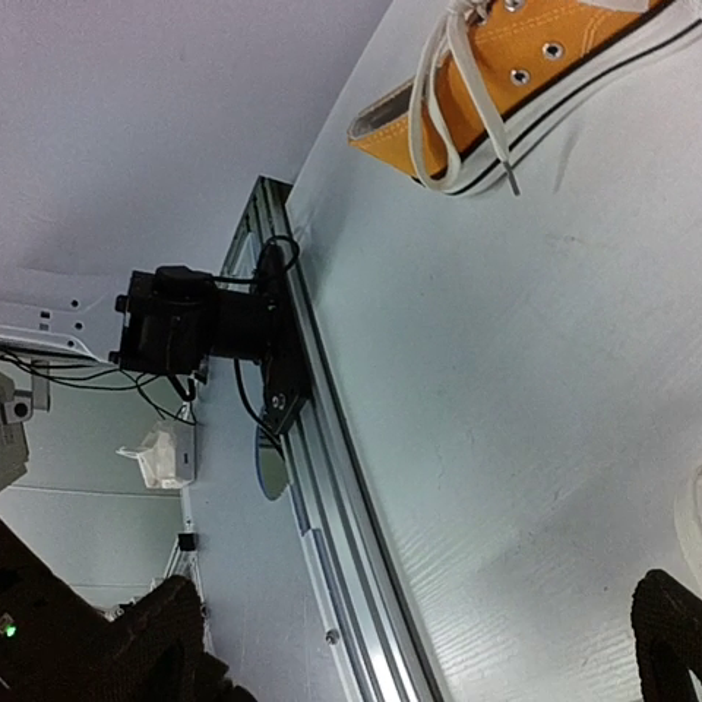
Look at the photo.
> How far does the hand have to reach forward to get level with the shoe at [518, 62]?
6.4 in
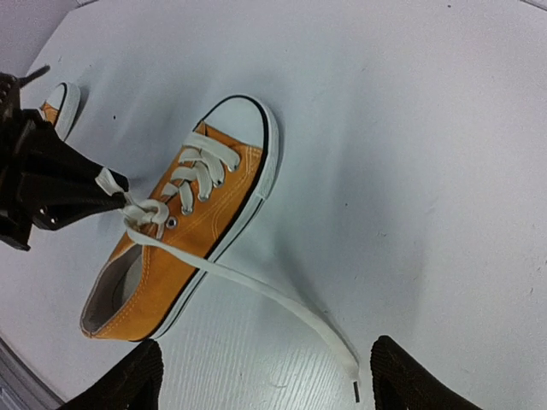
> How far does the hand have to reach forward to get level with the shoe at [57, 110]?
11.6 in
